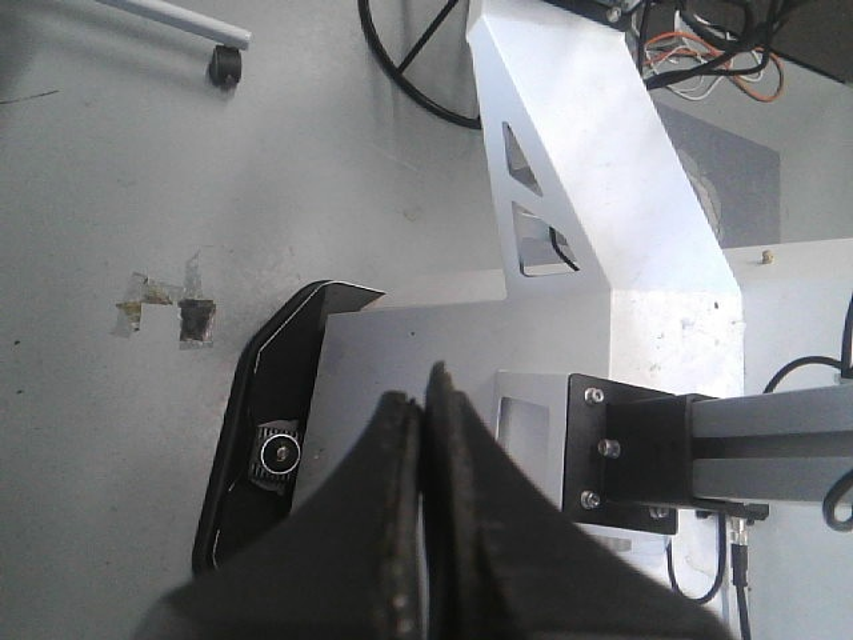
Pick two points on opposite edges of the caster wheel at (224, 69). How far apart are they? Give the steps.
True size ~ 6.6 cm
Opposite edges: (224, 46), (224, 88)
Apparent size = 88 - 46 = 42 px
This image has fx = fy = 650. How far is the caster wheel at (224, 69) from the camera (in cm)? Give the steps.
Distance = focal length * true size / apparent size = 650 * 6.6 / 42 = 102.1 cm
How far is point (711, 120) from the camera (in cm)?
152.0
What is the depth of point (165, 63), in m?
1.065
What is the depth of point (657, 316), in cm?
48.8
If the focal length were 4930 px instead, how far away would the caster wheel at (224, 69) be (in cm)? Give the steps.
Distance = focal length * true size / apparent size = 4930 * 6.6 / 42 = 774.7 cm
